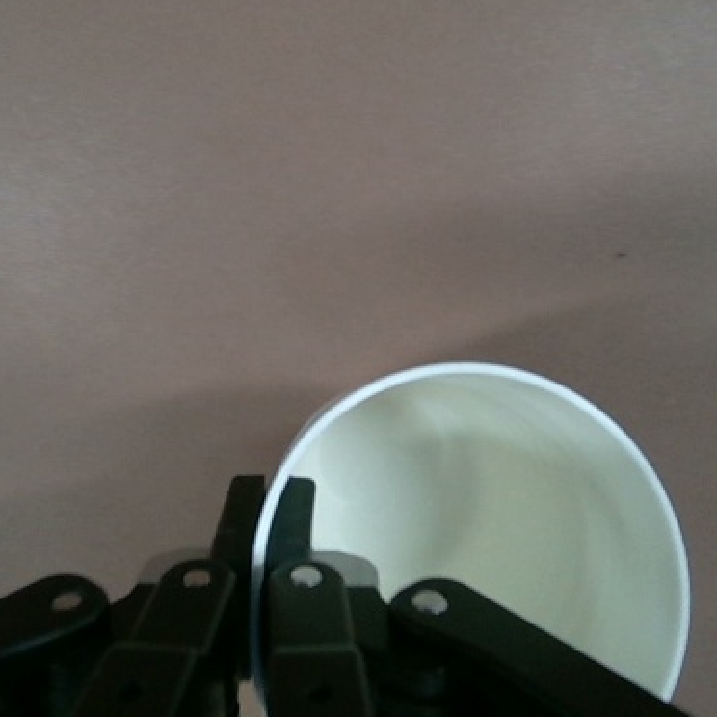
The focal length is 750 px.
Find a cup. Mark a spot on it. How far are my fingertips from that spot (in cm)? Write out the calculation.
Where the fingertips would meet: at (269, 549), depth ≈ 16.4 cm
Cup: at (478, 475), depth ≈ 20.2 cm
Forward = object depth - fingertip depth = 20.2 - 16.4 = 3.8 cm
Right of the fingertips ≈ 5.4 cm
Down from the fingertips ≈ -0.6 cm
Total distance = sqrt(forward^2 + right^2 + down^2) = sqrt(3.8^2 + 5.4^2 + (-0.6)^2) = 6.6 cm
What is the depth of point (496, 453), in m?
0.197
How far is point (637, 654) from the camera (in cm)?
14.7
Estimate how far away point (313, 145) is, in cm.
23.5
